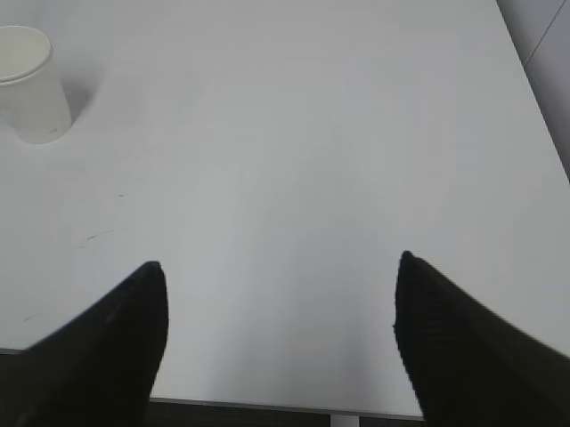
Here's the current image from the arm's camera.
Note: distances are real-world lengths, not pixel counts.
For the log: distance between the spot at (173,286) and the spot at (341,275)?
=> about 5 inches
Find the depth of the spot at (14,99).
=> about 15 inches
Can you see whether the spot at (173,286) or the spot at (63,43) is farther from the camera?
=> the spot at (63,43)
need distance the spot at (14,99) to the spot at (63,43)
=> about 7 inches
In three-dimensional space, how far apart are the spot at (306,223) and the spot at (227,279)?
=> about 3 inches
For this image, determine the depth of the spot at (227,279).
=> about 14 inches
